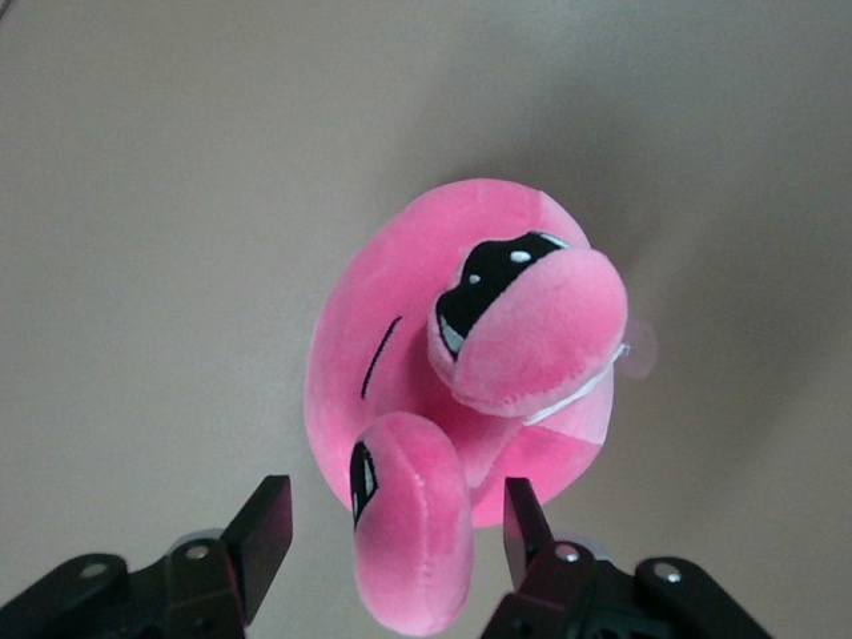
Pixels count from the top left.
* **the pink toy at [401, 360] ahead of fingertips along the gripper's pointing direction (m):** 0.025
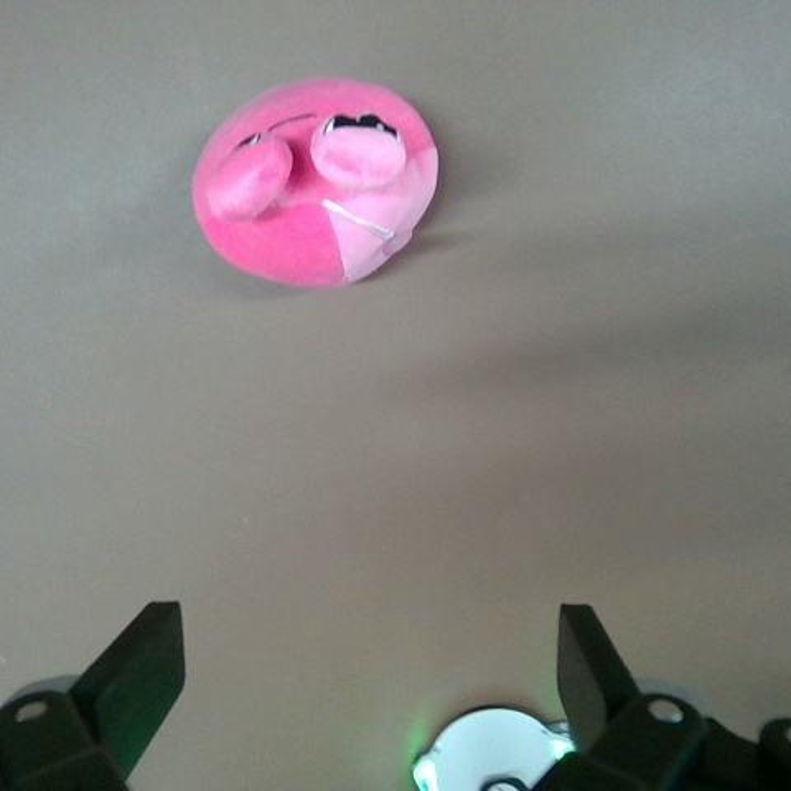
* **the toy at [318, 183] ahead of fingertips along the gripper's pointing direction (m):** 0.260
